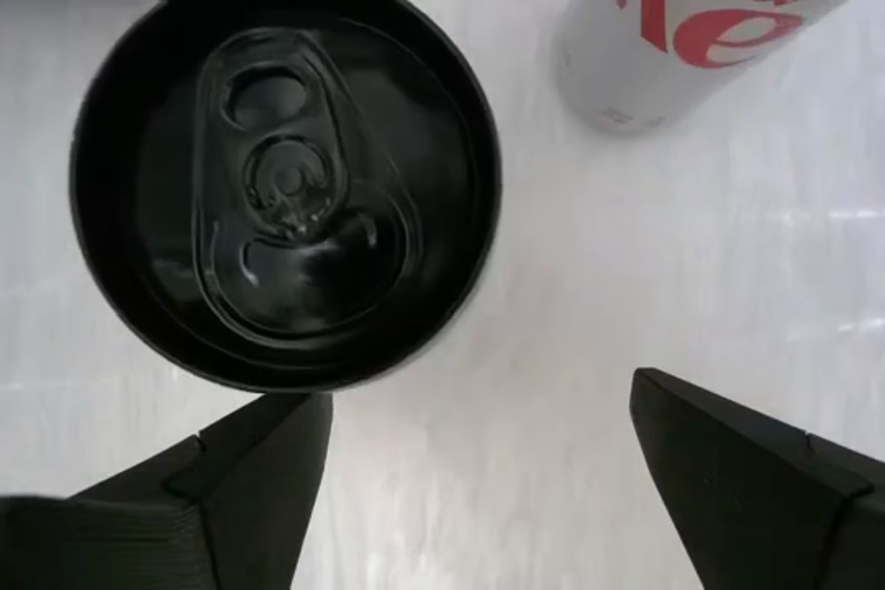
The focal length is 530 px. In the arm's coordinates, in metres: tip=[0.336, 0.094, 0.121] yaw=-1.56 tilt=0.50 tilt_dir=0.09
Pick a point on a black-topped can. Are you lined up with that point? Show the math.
Black-topped can: at (285, 187)
Where the gripper would land: (471, 388)
Gap right in the picture: about -0.041 m
Gap up in the picture: about 0.042 m
Picture right, in the arm's axes = (cos(yaw), sin(yaw)) = (cos(-1.56), sin(-1.56)) = (0.011, -1.000)
Picture up, in the arm's axes = (-sin(yaw), cos(yaw)) = (1.000, 0.011)
Move = gap right * picture right + gap up * picture up = -0.041 * (0.011, -1.000) + 0.042 * (1.000, 0.011) = (0.042, 0.041) m
Goal = tip + move = (0.336, 0.094) + (0.042, 0.041) = (0.378, 0.135) m
Distance to move = sqrt(0.042^2 + 0.041^2) = 0.059 m
Lined up (within 0.02 m)? 0.059 >= 0.02, so no
